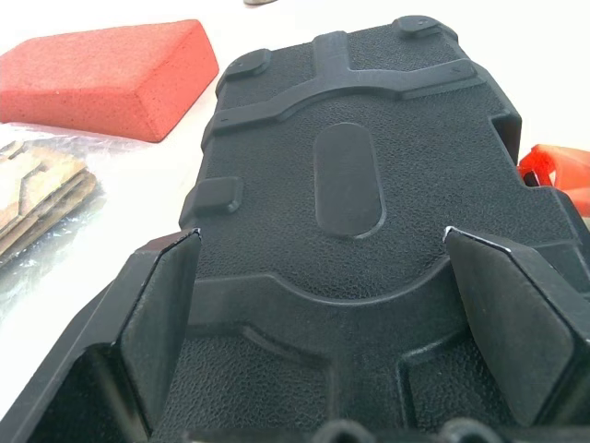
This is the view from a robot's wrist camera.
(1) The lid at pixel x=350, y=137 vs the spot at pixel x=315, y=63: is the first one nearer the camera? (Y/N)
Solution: Y
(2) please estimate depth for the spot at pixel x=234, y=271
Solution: Approx. 0.12 meters
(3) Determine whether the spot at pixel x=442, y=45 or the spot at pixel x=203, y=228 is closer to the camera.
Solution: The spot at pixel x=203, y=228
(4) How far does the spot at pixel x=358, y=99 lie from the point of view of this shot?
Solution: Approx. 0.16 meters
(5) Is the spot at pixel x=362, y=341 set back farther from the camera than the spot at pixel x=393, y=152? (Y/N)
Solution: N
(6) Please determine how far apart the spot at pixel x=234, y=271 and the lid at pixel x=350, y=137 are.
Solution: Approx. 0.07 meters
